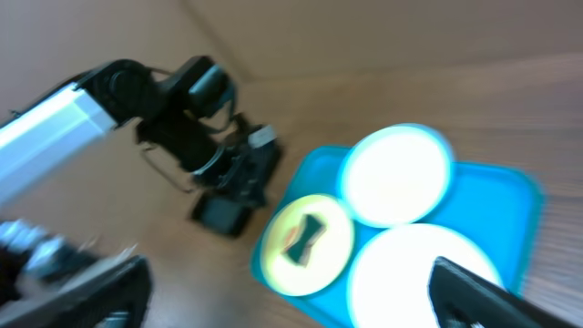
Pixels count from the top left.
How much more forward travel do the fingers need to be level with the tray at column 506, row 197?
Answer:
The tray at column 506, row 197 is 27.4 centimetres ahead.
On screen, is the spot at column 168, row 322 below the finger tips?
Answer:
Yes.
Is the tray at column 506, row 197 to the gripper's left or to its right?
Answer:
The tray at column 506, row 197? right.
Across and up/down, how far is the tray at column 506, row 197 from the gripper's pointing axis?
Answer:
You'd move 29.4 centimetres right and 13.7 centimetres down.
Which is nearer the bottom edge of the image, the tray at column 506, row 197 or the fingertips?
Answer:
The fingertips are nearer the bottom of the image than the tray at column 506, row 197.
